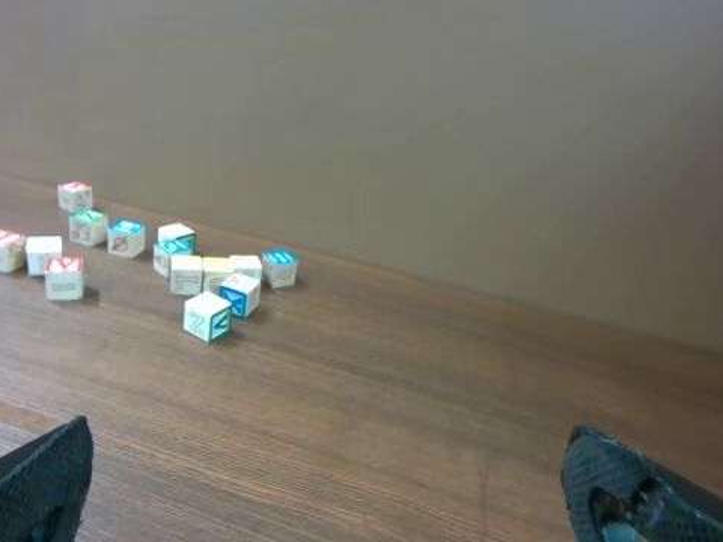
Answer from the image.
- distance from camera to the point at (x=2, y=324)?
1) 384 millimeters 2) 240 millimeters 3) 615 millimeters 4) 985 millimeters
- 1)
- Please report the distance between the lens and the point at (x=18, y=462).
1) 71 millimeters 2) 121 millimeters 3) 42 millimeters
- 1)
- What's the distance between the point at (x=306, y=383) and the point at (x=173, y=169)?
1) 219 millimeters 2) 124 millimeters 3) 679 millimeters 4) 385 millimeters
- 4)
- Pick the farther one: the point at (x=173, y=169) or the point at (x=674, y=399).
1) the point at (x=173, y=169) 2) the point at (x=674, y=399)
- 1)
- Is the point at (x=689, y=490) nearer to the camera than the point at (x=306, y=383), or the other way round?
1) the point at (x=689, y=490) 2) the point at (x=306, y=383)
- 1)
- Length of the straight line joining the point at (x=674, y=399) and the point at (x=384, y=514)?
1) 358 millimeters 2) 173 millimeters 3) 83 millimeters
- 1)
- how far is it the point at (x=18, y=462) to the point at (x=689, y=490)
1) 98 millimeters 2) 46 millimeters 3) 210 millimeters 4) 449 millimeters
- 1)
